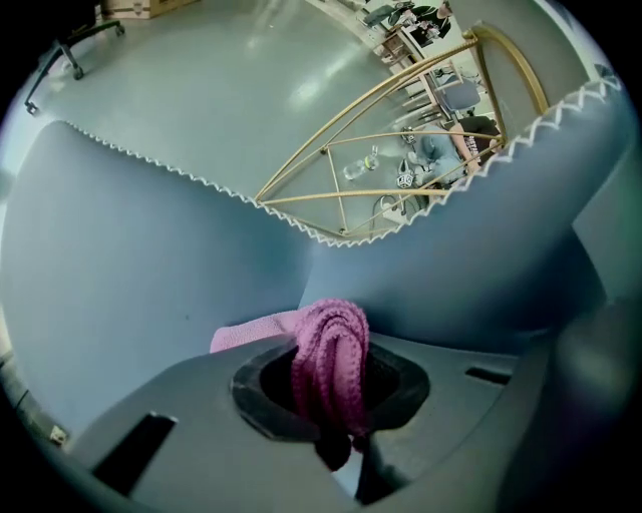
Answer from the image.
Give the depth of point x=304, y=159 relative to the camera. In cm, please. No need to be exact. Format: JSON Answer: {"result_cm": 62}
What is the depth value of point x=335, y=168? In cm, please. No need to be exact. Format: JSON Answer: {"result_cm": 71}
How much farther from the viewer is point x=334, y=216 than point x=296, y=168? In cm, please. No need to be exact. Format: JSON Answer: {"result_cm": 12}
